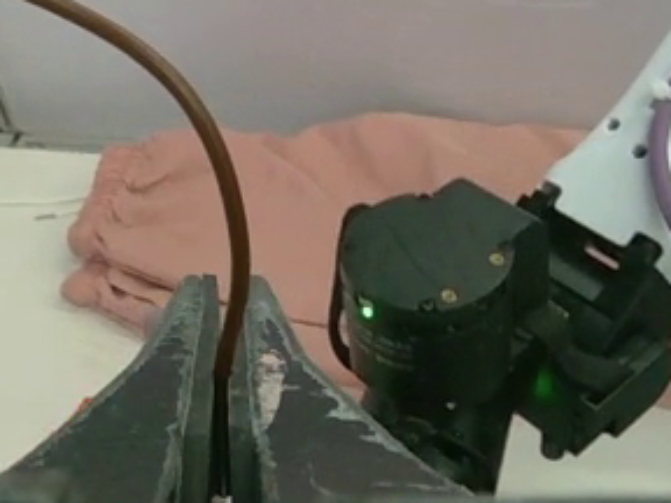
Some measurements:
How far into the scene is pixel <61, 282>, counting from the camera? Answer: 892 millimeters
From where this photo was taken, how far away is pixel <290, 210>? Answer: 894 millimeters
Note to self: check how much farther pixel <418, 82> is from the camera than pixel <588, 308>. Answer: 590 millimeters
